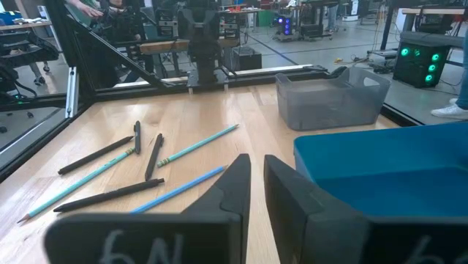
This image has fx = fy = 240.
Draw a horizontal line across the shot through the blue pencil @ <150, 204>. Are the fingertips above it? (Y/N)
Y
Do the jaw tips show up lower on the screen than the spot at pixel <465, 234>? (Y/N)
N
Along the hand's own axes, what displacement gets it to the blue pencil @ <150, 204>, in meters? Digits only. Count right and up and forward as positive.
[-0.121, -0.145, 0.162]
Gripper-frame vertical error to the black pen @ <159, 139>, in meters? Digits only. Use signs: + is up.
-0.124
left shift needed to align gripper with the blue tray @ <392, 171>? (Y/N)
N
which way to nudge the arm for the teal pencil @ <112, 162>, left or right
left
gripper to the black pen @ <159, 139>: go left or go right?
left
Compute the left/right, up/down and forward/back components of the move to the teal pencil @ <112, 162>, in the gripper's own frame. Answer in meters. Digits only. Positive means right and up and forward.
[-0.221, -0.139, 0.267]
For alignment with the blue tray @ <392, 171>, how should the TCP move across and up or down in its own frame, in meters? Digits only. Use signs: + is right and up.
[0.212, -0.114]
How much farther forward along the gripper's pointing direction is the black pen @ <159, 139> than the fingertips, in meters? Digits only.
0.334
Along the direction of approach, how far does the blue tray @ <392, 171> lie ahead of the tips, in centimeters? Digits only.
19.5
